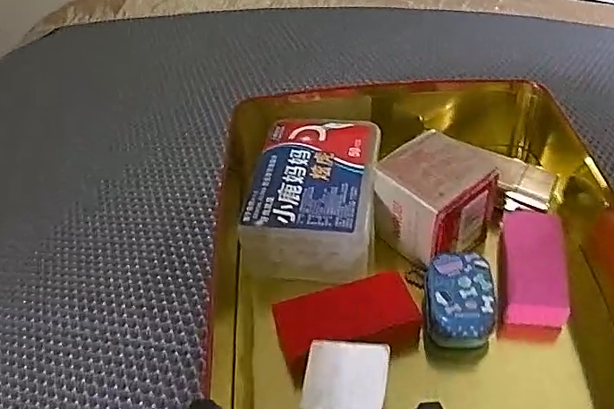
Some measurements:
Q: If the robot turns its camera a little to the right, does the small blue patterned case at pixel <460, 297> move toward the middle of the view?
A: yes
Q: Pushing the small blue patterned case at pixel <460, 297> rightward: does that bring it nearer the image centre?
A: no
